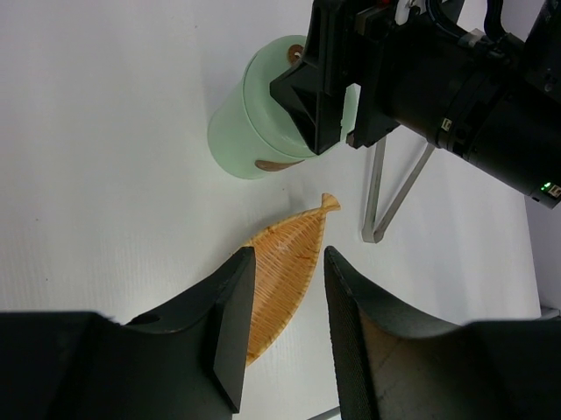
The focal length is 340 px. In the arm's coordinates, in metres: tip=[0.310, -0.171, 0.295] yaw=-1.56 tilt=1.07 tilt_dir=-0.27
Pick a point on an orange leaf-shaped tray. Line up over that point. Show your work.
Orange leaf-shaped tray: at (287, 247)
Going straight down, the gripper lands at: (181, 255)
Offset right in the picture ≈ 0.128 m
Offset up in the picture ≈ 0.011 m
Picture right, in the arm's axes = (cos(yaw), sin(yaw)) = (cos(-1.56), sin(-1.56)) = (0.011, -1.000)
Picture up, in the arm's axes = (-sin(yaw), cos(yaw)) = (1.000, 0.011)
Move = offset right · picture right + offset up · picture up = 0.128 · (0.011, -1.000) + 0.011 · (1.000, 0.011) = (0.012, -0.128) m
New position = tip + move = (0.310, -0.171) + (0.012, -0.128) = (0.322, -0.299) m
Distance to move = √(0.012² + (-0.128)²) = 0.129 m
Already lined up (within 0.02 m)? 0.129 ≥ 0.02, so no
